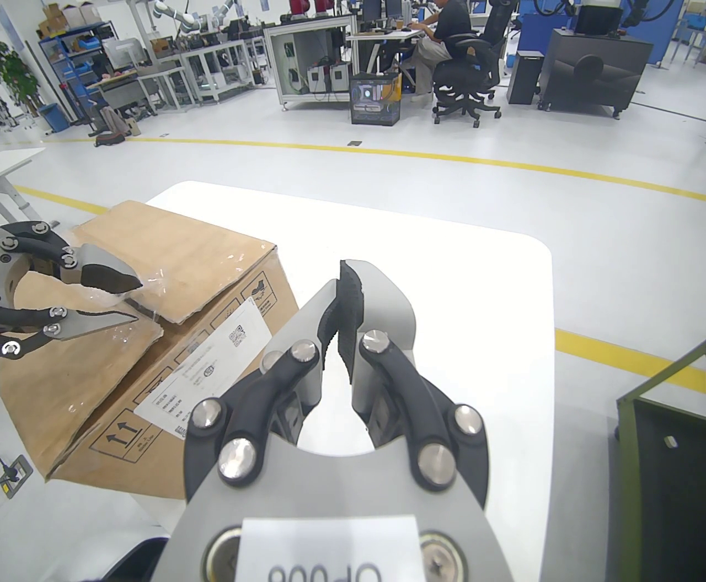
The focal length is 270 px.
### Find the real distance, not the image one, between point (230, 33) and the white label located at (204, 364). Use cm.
577.7 cm

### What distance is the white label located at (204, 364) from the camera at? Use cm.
23.9 cm

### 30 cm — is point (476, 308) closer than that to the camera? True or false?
false

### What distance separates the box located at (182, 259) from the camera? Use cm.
27.5 cm

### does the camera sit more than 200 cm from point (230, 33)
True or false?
true

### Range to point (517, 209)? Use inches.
60.8 in

